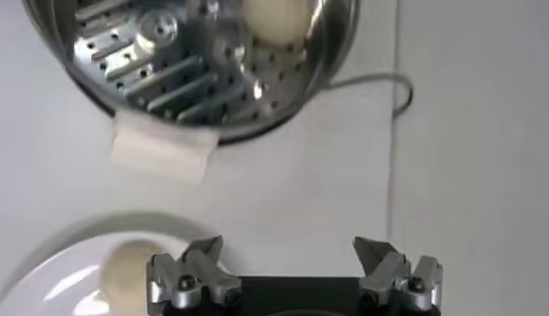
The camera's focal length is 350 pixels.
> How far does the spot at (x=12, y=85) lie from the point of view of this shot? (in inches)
17.3
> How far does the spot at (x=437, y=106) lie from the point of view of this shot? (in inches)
24.0
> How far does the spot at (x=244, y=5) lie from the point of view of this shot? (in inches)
14.4
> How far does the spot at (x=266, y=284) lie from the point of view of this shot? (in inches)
6.2
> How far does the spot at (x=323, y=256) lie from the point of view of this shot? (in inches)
20.2
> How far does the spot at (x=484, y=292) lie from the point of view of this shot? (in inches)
22.7
